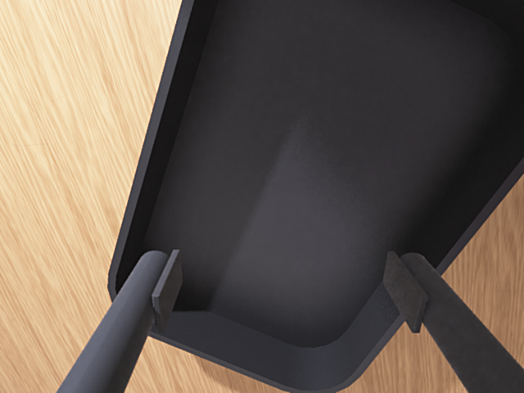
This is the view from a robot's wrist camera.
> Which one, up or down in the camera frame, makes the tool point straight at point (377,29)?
up
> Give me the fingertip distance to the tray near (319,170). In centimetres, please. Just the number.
10.3
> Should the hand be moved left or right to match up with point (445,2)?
right
